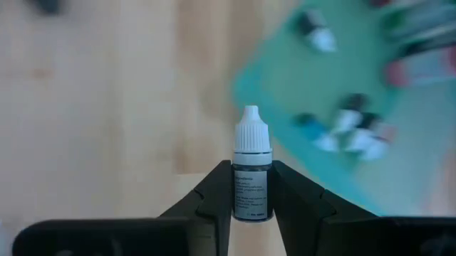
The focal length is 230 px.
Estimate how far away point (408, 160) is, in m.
0.285
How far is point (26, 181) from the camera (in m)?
0.157
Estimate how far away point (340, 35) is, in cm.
25.0
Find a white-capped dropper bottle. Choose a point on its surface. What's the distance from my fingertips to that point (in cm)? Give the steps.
Where the fingertips would meet: at (251, 169), depth ≈ 10.9 cm
White-capped dropper bottle: at (252, 158), depth ≈ 9.5 cm
Ahead = object depth - fingertip depth = 9.5 - 10.9 = -1.4 cm
Right of the fingertips ≈ -0.1 cm
Down from the fingertips ≈ -0.7 cm
Straight-line distance = √(ahead² + right² + down²) = √((-1.4)² + (-0.1)² + (-0.7)²) = 1.6 cm
